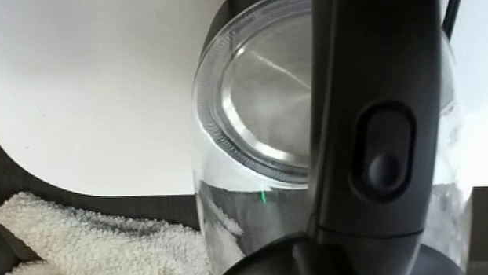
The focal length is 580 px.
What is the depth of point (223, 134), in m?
0.389
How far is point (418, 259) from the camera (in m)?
0.233
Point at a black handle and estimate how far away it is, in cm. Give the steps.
Location: (375, 100)
Edges: (312, 110), (439, 111)
Size in pixels = √((439 − 312)² + (111 − 110)²) = 127 px
True size ≈ 4.3 cm
Depth = focal length × true size / size in pixels = 580 × 4.3 / 127 = 19.6 cm
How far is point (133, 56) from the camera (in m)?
0.410
